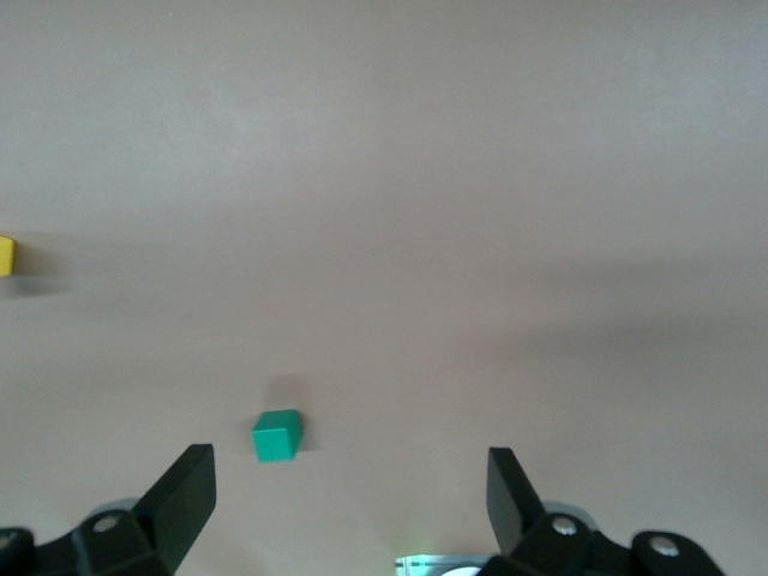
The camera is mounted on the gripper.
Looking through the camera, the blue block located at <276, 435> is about 59.3 cm away.
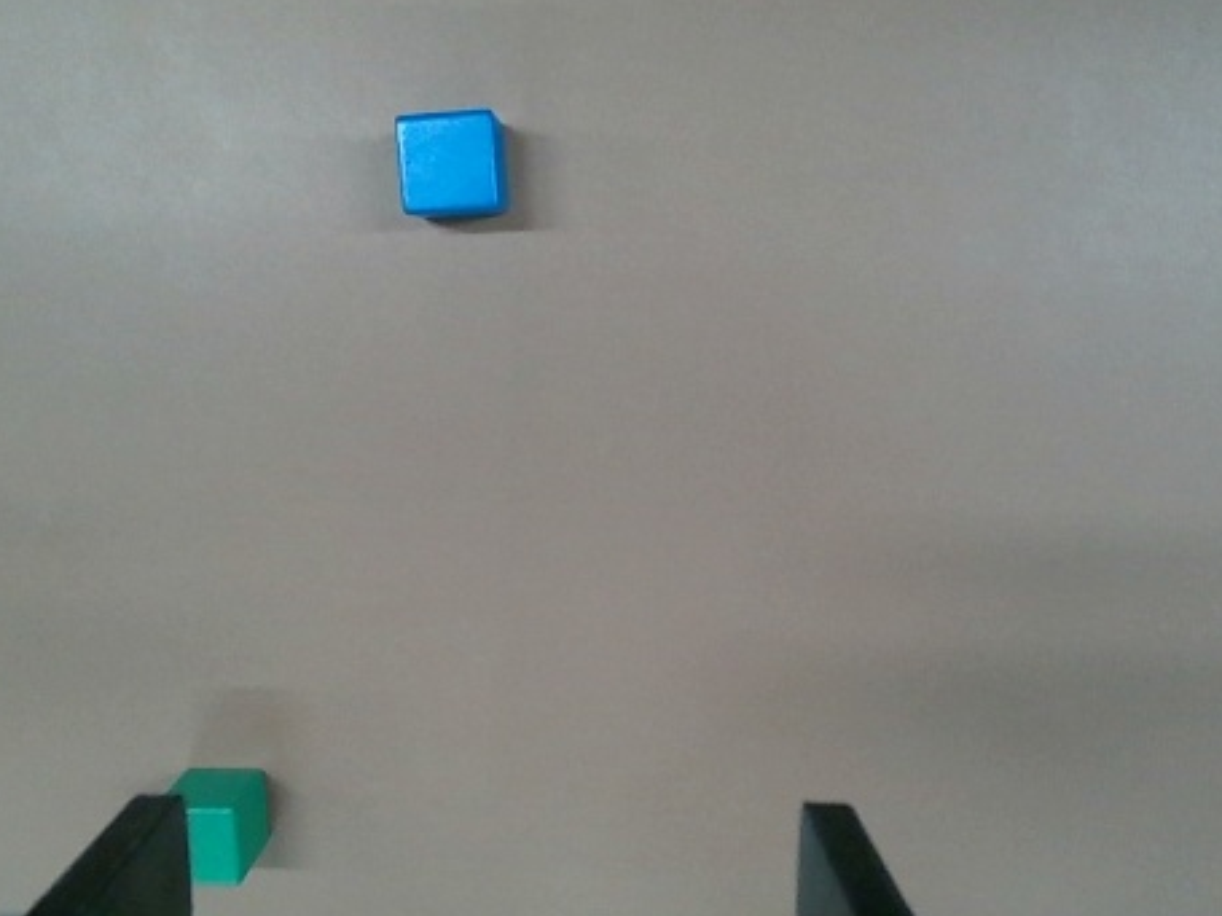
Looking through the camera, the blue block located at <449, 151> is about 52.9 cm away.
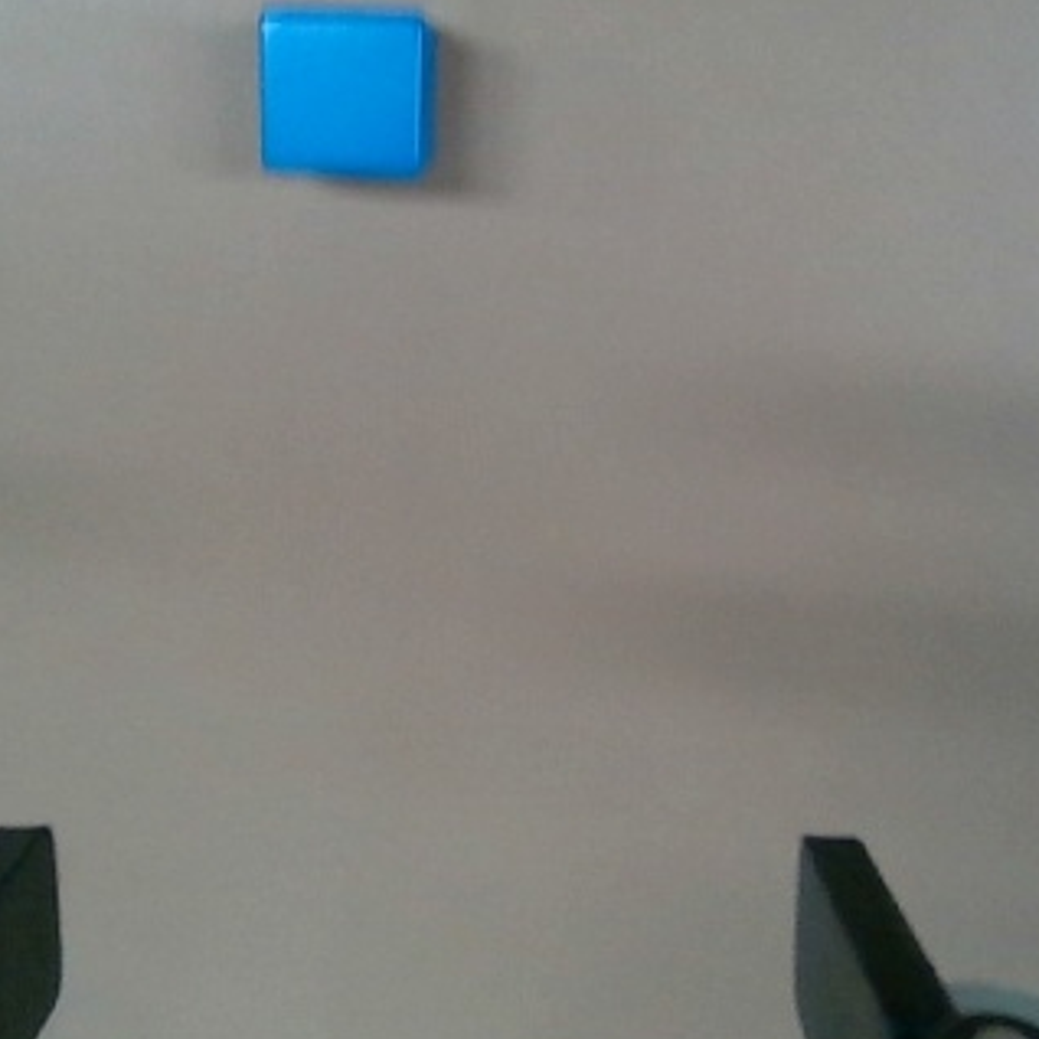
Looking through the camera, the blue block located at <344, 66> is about 38.2 cm away.
